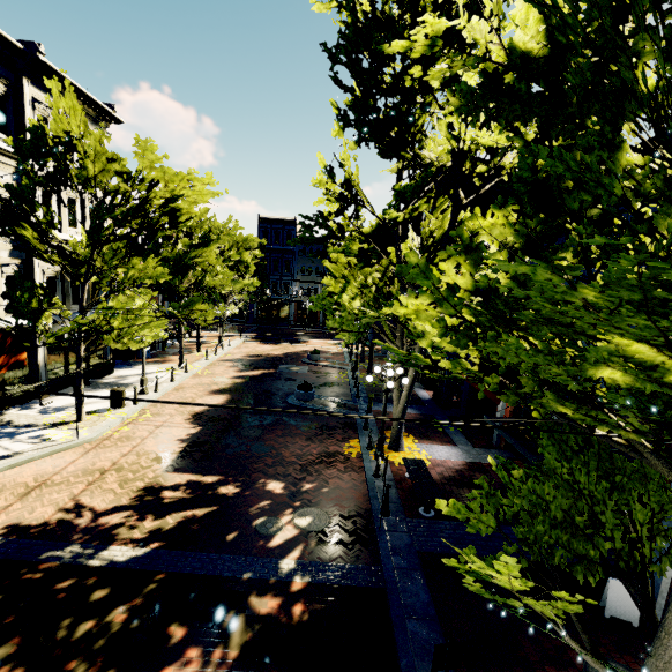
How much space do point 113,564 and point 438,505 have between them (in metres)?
7.22

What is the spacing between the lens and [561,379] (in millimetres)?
3236

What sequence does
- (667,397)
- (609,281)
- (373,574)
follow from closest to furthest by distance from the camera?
(609,281), (667,397), (373,574)

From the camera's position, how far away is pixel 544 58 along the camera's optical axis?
10.5 ft

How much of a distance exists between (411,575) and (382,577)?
2.07ft

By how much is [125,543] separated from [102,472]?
370cm

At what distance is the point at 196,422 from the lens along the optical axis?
15.6 meters

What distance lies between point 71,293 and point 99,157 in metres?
9.00

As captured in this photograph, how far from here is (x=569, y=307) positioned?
2.45 meters

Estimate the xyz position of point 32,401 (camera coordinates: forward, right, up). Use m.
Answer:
(16.00, -13.52, -2.93)

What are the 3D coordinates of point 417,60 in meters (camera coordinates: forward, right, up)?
(10.70, 2.27, 7.72)

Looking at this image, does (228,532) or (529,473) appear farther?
(228,532)

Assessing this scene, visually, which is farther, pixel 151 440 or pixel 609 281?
pixel 151 440

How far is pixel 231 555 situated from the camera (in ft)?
27.0

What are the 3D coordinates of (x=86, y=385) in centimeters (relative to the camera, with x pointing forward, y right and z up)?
(1844, -1278, -253)

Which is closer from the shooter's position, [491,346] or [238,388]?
[491,346]

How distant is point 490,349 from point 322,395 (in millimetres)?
17793

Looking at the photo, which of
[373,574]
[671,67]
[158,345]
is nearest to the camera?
[671,67]

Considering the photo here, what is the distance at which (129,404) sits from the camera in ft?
54.4

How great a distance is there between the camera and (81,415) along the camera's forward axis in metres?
14.2

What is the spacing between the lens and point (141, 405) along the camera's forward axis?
16.5m

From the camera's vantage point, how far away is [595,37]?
260 centimetres

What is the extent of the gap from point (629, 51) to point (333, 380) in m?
22.4
